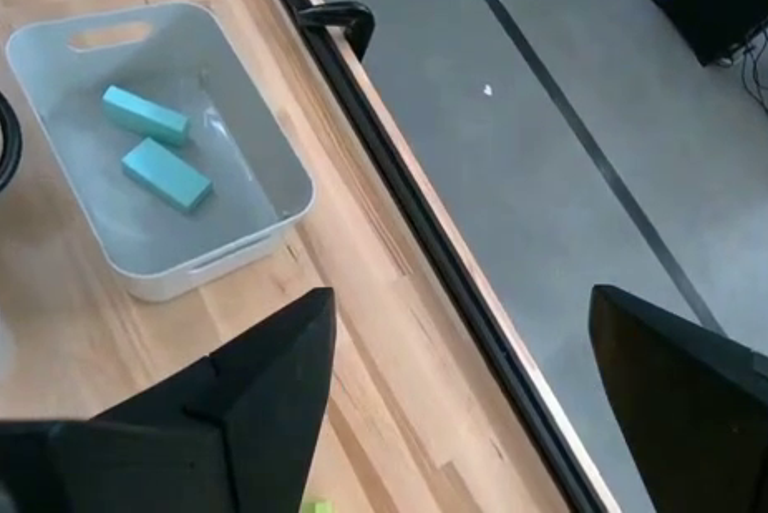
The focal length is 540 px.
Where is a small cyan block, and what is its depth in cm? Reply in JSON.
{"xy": [155, 166], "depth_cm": 40.9}
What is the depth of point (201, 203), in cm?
42.5
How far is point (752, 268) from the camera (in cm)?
203.5
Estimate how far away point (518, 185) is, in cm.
175.2
